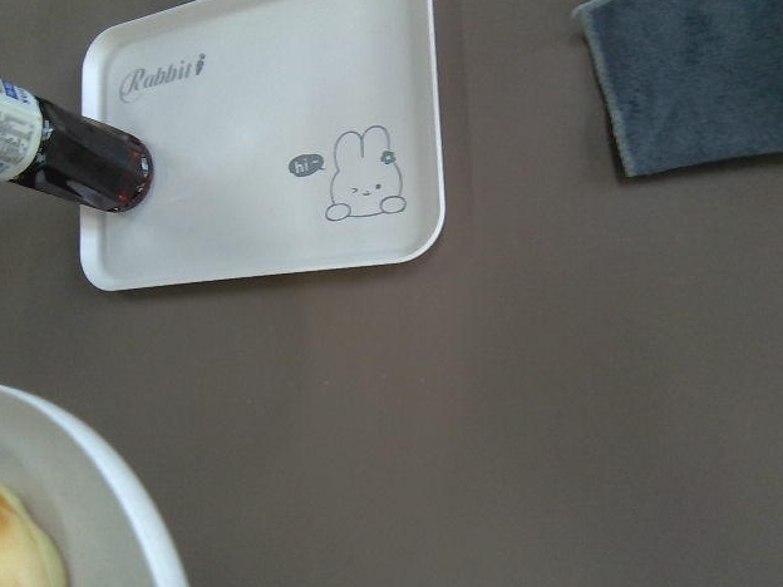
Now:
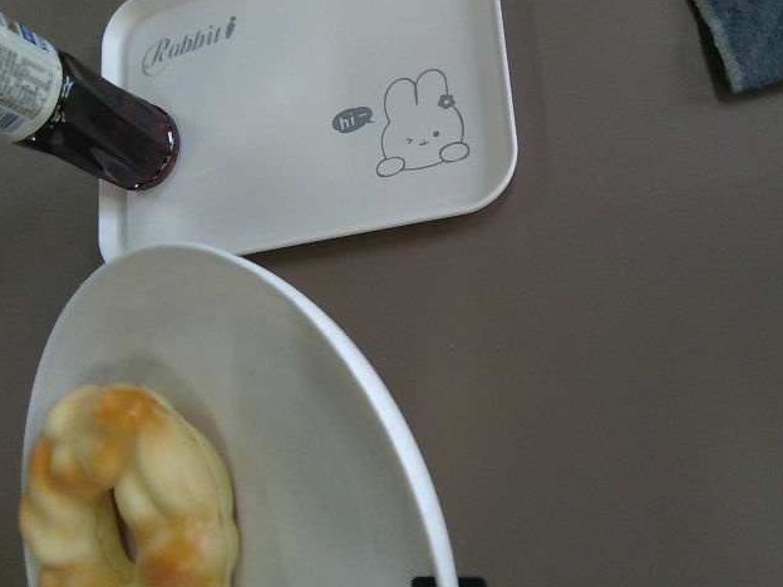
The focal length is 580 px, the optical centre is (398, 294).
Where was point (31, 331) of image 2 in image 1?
[17, 332]
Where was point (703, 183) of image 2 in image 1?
[596, 254]
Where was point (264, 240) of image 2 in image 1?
[225, 268]
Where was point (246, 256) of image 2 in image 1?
[210, 281]
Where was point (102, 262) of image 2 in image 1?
[81, 274]
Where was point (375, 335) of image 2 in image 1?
[318, 361]
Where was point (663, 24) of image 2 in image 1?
[576, 107]
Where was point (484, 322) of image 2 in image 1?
[410, 358]
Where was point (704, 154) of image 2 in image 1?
[600, 229]
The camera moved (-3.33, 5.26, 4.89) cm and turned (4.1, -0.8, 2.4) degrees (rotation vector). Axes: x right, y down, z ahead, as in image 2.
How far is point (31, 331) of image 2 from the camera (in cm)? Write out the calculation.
In image 1: (17, 332)
Lens distortion: small
With the camera's turn undone = (17, 332) rotated by (-4.1, 0.8, -2.4) degrees = (28, 389)
Shift in y = 389 − 331 = 58 px
Pixels from centre = 389 − 294 = 95 px
Depth = (focal length × move down − pixels from centre × move ahead) ÷ shift = (580 × 5.26 − 95 × 4.89) ÷ 58 = (3050.8 − 464.55) ÷ 58 = 2586.25 ÷ 58 = 44.6 cm
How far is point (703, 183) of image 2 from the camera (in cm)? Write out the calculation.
In image 1: (596, 254)
Lens distortion: small
With the camera's turn undone = (596, 254) rotated by (-4.1, 0.8, -2.4) degrees = (604, 287)
Shift in y = 287 − 183 = 104 px
Pixels from centre = 287 − 294 = -7 px
Depth = (focal length × move down − pixels from centre × move ahead) ÷ shift = (580 × 5.26 − (-7) × 4.89) ÷ 104 = (3050.8 − (-34.23)) ÷ 104 = 3085.03 ÷ 104 = 29.7 cm
